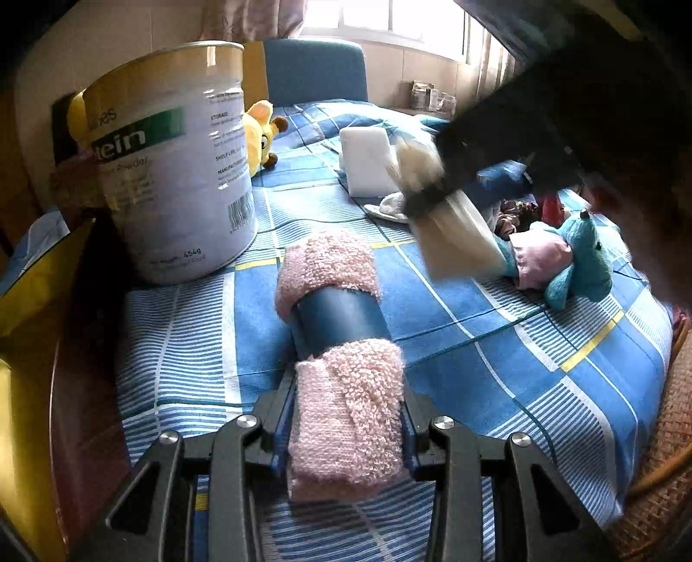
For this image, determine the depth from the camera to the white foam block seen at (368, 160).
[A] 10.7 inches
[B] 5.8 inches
A
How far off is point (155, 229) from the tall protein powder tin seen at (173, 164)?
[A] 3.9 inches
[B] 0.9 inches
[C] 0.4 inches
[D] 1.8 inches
D
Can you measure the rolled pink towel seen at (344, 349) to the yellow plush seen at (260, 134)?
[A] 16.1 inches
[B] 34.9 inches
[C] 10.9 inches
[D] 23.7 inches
C
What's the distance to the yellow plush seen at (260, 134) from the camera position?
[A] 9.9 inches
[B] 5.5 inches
A
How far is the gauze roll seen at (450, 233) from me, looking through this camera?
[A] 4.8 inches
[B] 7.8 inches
A
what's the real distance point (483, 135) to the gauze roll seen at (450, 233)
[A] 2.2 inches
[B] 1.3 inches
A
